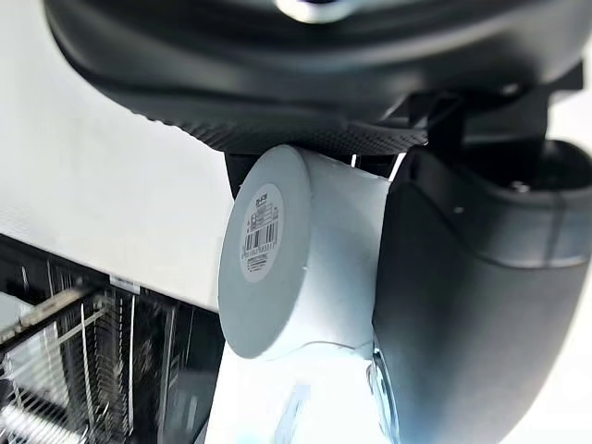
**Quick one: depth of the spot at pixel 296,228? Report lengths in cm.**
Close to 7.0 centimeters.

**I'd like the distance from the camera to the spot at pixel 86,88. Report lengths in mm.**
360 millimeters or so.

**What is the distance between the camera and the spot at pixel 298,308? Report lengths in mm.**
About 65 millimeters.

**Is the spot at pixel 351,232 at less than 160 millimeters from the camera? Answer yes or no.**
yes

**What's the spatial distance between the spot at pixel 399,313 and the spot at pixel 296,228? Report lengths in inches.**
I get 1.2 inches.

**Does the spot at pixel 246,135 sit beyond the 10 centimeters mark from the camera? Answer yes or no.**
no

